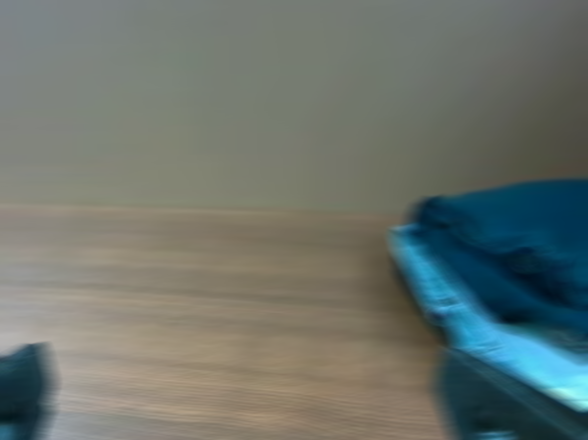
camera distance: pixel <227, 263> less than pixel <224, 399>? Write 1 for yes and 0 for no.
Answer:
0
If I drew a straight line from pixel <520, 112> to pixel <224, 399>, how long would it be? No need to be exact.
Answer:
I get 21 in.
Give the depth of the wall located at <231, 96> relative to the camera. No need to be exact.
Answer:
22 in or so.
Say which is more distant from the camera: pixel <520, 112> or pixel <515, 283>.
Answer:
I'd go with pixel <520, 112>.
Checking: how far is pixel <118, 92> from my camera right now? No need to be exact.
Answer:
Around 22 in.
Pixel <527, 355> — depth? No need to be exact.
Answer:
It's about 12 in away.
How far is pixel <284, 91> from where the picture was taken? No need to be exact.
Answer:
22 in or so.
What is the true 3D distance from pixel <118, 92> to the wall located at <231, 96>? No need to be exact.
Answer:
Somewhere around 6 in.
